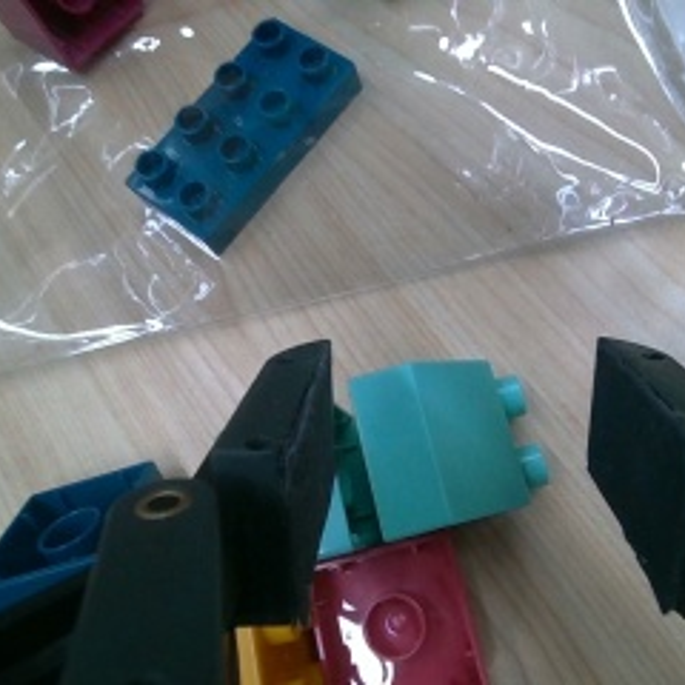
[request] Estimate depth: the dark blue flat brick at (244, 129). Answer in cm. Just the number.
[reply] 16.5
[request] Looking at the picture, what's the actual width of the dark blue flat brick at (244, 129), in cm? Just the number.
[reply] 3.2
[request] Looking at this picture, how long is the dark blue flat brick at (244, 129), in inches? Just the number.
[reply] 2.4
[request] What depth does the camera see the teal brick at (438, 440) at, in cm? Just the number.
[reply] 11.6
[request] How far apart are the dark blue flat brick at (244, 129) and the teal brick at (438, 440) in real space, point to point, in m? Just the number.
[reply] 0.103
